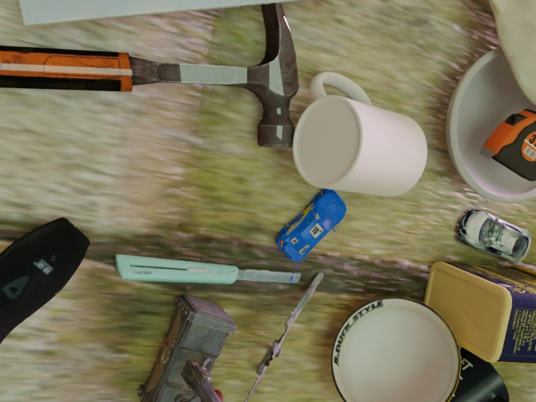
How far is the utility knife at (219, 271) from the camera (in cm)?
57.2
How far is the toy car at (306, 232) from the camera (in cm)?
57.7
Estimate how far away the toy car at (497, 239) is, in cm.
68.1
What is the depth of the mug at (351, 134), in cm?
56.2
